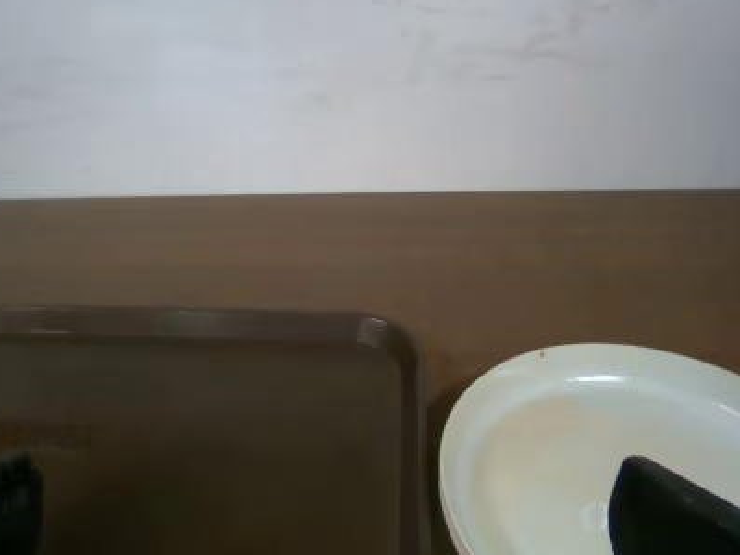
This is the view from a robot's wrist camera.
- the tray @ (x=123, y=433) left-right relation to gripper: Left
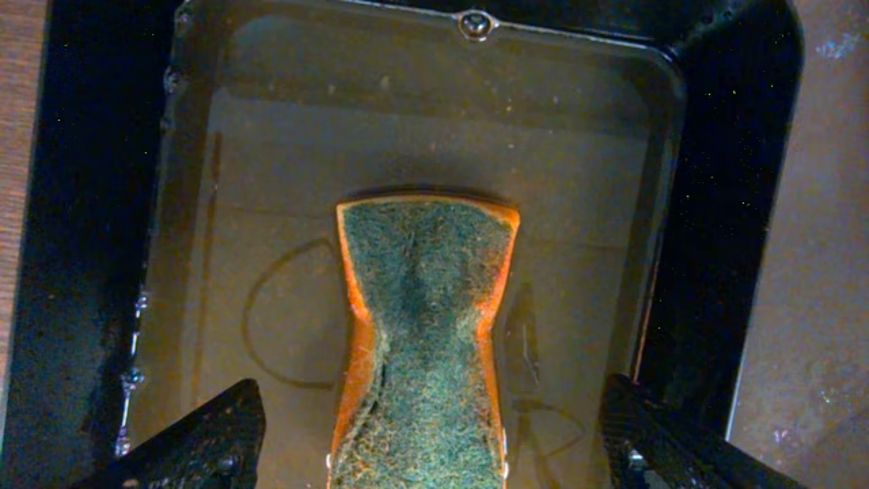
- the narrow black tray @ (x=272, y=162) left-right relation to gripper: Left
